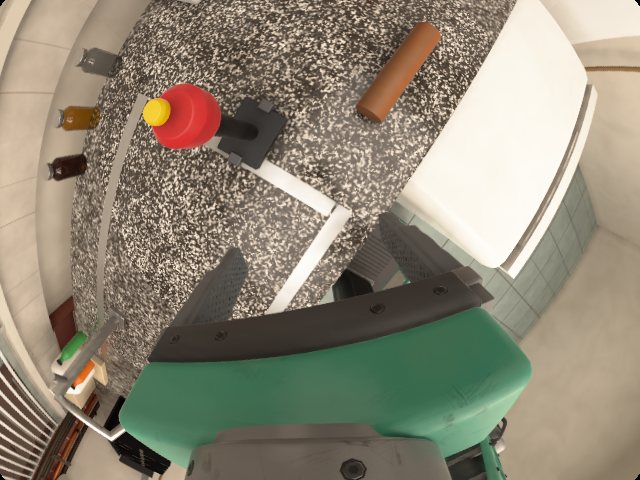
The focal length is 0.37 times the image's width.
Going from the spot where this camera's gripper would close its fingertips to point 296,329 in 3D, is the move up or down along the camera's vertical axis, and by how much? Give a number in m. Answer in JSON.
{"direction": "down", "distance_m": 0.023}

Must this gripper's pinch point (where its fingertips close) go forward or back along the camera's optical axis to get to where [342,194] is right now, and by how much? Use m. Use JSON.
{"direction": "forward", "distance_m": 0.276}

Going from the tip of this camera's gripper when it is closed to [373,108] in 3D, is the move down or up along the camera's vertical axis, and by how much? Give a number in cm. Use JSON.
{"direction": "up", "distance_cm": 22.4}

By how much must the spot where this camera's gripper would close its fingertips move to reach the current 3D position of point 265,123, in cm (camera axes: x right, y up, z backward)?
(-8.8, 20.8, -19.2)

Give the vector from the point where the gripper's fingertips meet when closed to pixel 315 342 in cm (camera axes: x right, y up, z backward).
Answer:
(0.6, -2.4, 12.6)

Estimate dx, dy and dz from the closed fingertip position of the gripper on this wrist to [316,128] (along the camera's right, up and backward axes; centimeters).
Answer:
(0.1, 21.1, -22.7)

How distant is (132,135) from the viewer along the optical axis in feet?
1.263

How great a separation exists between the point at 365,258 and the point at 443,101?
0.944m

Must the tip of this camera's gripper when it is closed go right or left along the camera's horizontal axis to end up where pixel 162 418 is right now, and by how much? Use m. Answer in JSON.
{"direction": "left", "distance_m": 0.032}

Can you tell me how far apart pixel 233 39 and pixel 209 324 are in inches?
20.25

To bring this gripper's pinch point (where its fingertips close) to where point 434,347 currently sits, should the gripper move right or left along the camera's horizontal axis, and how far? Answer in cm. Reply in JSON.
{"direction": "right", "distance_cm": 3.4}

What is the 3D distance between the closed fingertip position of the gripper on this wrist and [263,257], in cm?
34.0

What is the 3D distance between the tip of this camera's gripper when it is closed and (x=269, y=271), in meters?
0.354

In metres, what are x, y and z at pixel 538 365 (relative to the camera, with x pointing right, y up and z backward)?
(2.556, -1.468, -1.671)

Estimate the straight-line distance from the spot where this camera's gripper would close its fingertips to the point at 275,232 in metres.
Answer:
0.311

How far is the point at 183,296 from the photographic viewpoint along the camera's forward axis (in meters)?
0.537

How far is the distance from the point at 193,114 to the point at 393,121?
0.382 m

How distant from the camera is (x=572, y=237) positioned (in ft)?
5.184

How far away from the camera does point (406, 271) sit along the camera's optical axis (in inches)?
5.17

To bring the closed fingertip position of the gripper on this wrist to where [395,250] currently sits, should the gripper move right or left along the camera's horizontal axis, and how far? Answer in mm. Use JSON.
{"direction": "right", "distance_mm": 56}
